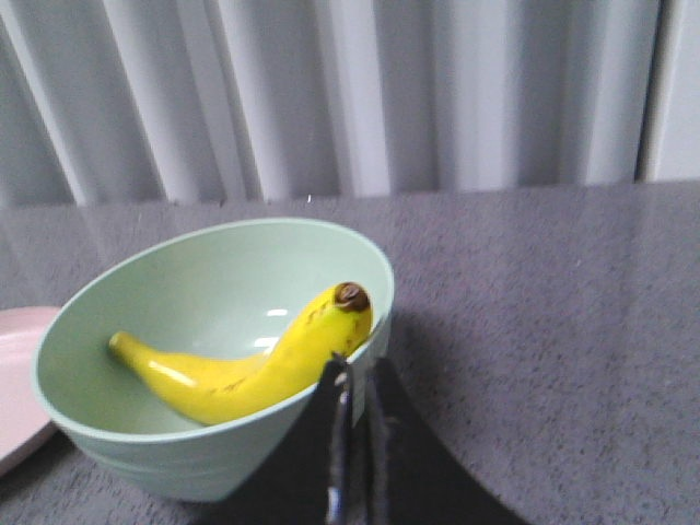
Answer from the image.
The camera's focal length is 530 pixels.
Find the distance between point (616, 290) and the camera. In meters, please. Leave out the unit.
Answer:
0.418
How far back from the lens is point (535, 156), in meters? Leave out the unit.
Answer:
0.607
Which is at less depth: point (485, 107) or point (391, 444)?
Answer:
point (391, 444)
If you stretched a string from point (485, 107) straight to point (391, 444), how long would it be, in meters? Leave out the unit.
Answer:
0.552
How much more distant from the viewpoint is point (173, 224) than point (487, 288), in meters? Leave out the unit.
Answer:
0.195
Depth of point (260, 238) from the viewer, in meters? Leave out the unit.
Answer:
0.385
